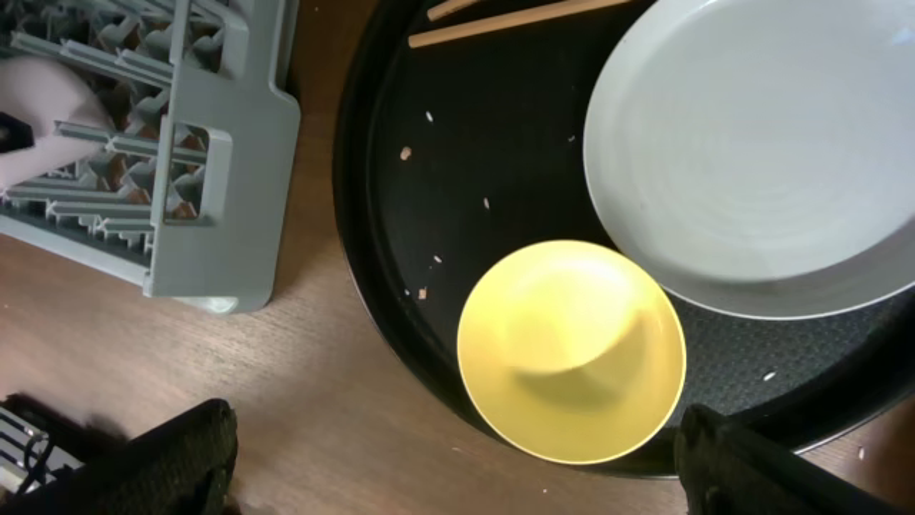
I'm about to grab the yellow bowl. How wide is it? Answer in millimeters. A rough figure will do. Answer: 119 mm
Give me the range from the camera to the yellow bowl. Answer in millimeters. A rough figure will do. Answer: 288 mm
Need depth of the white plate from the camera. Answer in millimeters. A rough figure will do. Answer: 248 mm
